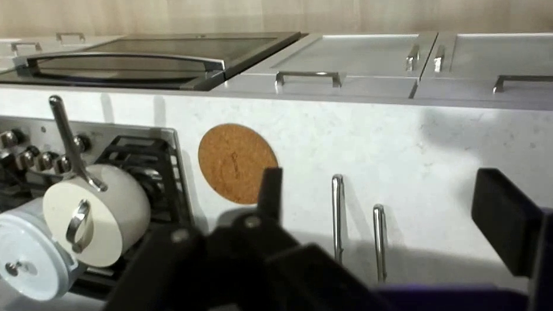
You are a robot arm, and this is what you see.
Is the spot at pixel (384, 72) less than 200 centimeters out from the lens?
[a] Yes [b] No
[a]

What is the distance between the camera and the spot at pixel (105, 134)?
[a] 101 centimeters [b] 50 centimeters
[a]

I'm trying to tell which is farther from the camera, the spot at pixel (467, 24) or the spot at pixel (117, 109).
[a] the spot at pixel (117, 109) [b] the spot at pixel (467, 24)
[b]

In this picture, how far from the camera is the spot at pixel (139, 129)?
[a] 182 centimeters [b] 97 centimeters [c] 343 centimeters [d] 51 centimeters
[b]

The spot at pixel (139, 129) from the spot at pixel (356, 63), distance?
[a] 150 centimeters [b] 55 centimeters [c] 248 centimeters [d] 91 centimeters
[b]

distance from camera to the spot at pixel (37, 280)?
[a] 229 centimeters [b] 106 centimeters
[b]

